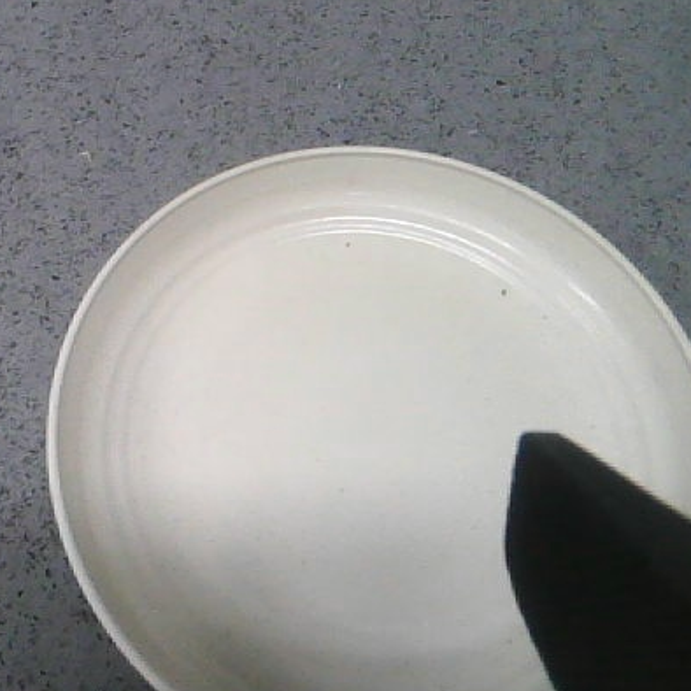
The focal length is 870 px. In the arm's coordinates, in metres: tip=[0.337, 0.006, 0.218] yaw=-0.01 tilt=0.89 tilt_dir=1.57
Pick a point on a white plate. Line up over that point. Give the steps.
White plate: pixel (307, 365)
Spot straight below the gripper: (231, 637)
Gap right in the picture ≈ 0.025 m
Gap up in the picture ≈ 0.085 m
Picture right, in the arm's axes = (cos(yaw), sin(yaw)) = (cos(-0.01), sin(-0.01)) = (1.000, -0.010)
Picture up, in the arm's axes = (-sin(yaw), cos(yaw)) = (0.010, 1.000)
Move = gap right * picture right + gap up * picture up = 0.025 * (1.000, -0.010) + 0.085 * (0.010, 1.000) = (0.026, 0.085) m
New position = tip + move = (0.337, 0.006) + (0.026, 0.085) = (0.363, 0.091) m
Length of the move = sqrt(0.026^2 + 0.085^2) = 0.089 m
Lined up to begin with (within 0.02 m)? 0.089 >= 0.02, so no
